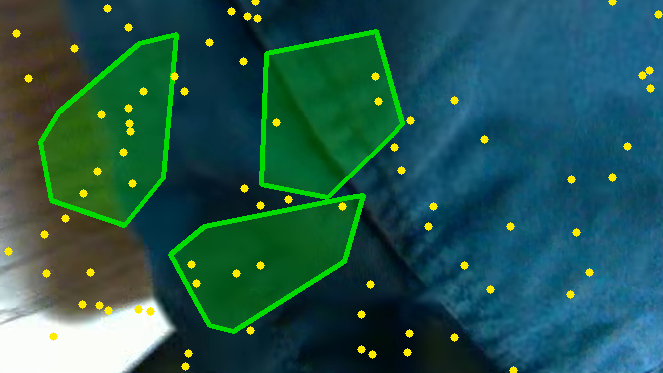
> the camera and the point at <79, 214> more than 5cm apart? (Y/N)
Y
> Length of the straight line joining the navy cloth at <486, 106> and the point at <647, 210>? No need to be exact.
10cm
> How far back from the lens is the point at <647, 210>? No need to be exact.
19cm
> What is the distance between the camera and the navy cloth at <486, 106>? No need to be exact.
14cm
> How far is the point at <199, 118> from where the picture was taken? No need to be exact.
10cm
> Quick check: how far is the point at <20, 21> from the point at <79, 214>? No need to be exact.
4cm
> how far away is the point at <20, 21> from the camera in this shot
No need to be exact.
8cm
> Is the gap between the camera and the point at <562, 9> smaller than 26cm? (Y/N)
Y
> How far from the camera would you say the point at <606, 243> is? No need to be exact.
18cm
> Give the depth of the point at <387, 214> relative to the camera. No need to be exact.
13cm
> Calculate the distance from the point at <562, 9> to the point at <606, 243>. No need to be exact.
10cm
